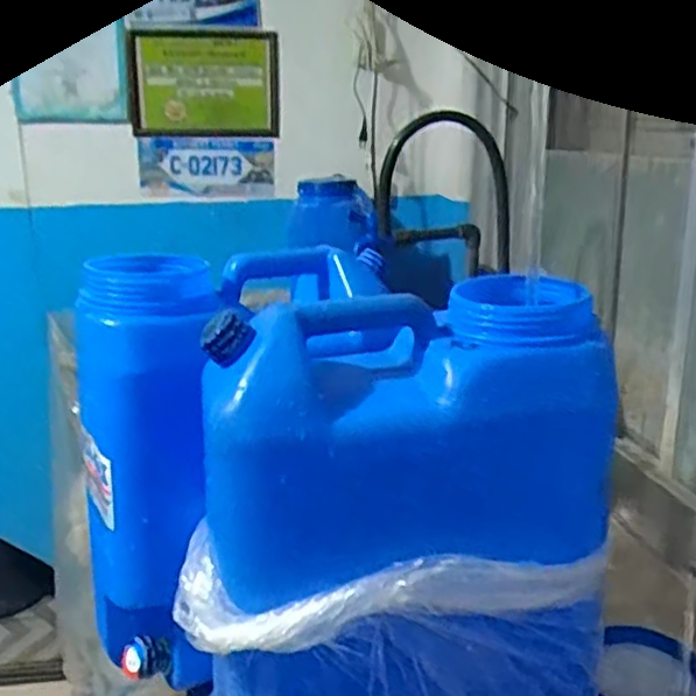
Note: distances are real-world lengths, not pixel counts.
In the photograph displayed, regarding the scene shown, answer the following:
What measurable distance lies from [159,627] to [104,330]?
29.4 cm

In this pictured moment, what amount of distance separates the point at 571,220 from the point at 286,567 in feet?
3.21

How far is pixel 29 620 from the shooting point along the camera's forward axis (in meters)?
1.99

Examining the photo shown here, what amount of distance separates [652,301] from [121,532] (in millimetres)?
891

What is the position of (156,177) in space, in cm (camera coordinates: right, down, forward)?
(-43.1, -38.4, 171.3)

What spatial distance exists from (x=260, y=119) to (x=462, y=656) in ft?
4.53

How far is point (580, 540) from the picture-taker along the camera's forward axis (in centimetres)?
60.3

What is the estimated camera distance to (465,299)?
24.05 inches

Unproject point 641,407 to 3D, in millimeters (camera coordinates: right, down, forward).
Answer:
(475, 96, 1229)

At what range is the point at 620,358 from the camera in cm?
122.9

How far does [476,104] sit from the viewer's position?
5.279 ft

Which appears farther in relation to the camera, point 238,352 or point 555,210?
point 555,210

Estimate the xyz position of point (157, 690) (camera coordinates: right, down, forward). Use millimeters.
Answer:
(-417, 752, 1670)

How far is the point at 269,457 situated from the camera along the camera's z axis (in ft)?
1.77

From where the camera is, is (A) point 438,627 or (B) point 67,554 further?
(B) point 67,554

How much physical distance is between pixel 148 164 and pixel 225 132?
0.19 metres

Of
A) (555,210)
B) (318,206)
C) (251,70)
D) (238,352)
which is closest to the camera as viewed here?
(238,352)

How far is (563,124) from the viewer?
161.0 centimetres

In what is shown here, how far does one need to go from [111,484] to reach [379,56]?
125.5 centimetres

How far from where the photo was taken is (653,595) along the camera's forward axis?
1.01 meters

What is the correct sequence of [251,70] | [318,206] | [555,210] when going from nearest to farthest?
[555,210] < [318,206] < [251,70]

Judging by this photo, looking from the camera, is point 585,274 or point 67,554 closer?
point 585,274

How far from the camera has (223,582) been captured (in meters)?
0.58
